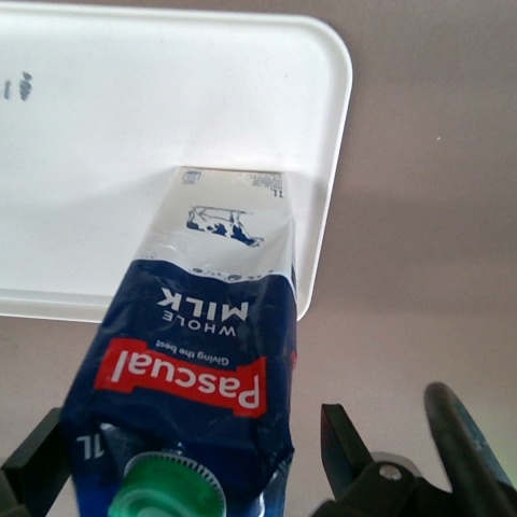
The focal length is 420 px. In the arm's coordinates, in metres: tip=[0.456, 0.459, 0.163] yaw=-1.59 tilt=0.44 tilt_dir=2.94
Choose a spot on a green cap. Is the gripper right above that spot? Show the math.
Green cap: at (164, 485)
Spot straight below the gripper: (226, 227)
Error right in the image ≈ -0.002 m
Error up in the image ≈ 0.029 m (measured in the arm's xy plane; from this camera angle, the point appears below the landing spot)
Image right, in the arm's axes = (cos(yaw), sin(yaw)) = (cos(-1.59), sin(-1.59)) = (-0.019, -1.000)
Image up, in the arm's axes = (-sin(yaw), cos(yaw)) = (1.000, -0.019)
Move = error right · image right + error up · image up = -0.002 · (-0.019, -1.000) + 0.029 · (1.000, -0.019) = (0.029, 0.001) m
Target = tip + move = (0.456, 0.459) + (0.029, 0.001) = (0.485, 0.460) m
Distance to move = √(0.029² + 0.001²) = 0.029 m
Lined up (within 0.02 m)? 0.029 ≥ 0.02, so no
